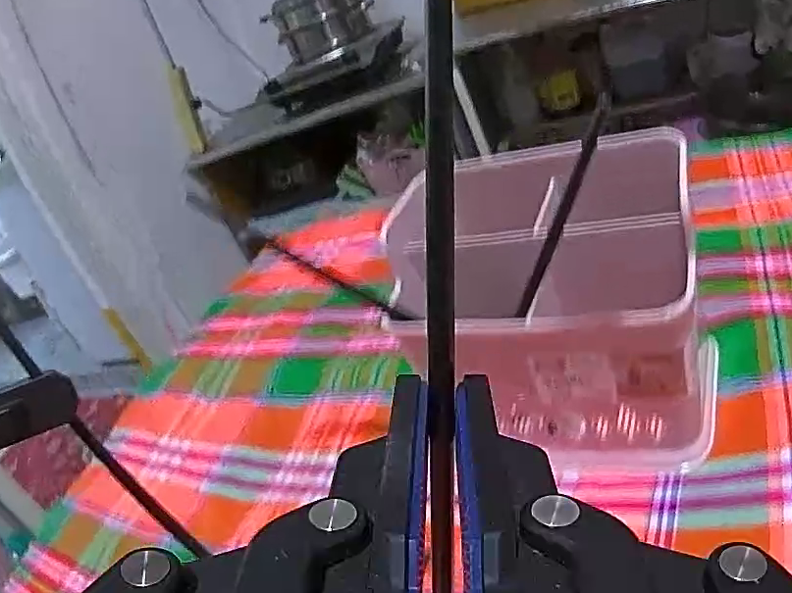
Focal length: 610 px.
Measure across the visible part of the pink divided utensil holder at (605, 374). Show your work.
True size ≈ 16.9 cm
Opposite edges: (555, 146), (601, 468)
Size in pixels = √((601 − 555)² + (468 − 146)²) = 325 px
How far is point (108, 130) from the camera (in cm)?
128.0
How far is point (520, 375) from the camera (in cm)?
27.3
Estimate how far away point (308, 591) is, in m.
0.062
